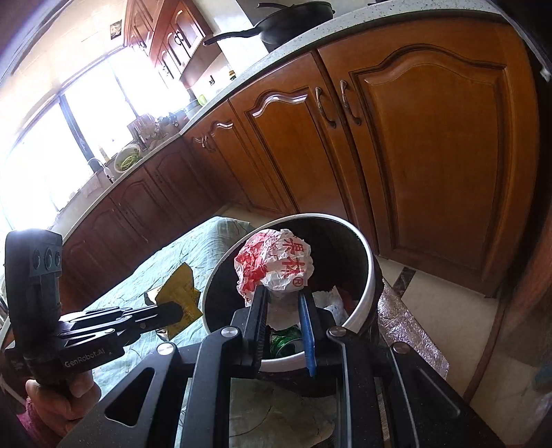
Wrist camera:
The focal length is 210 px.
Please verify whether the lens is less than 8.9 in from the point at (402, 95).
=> No
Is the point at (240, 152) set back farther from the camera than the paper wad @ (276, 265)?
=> Yes
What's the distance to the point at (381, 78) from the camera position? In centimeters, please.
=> 29.4 cm
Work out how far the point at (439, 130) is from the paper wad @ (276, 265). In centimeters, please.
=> 41.1 cm
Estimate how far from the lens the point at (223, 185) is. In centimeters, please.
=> 142.4 cm
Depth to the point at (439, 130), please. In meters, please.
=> 0.284 m
